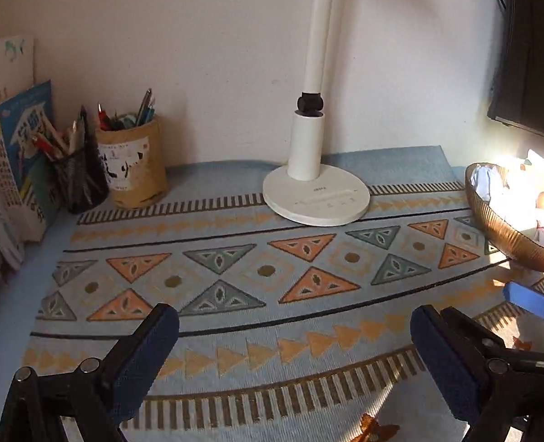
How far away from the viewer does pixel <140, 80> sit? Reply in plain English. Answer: Depth: 14.0in.
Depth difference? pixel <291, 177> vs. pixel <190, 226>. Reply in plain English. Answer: That's about 2.9in.
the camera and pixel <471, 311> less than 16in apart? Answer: yes
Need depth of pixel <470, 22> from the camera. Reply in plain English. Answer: It's roughly 13.6in from the lens.
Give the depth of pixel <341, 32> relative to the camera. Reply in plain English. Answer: Depth: 14.2in.
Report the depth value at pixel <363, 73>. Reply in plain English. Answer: Around 16.1in.
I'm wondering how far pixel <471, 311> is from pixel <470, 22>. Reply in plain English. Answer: roughly 21.6in
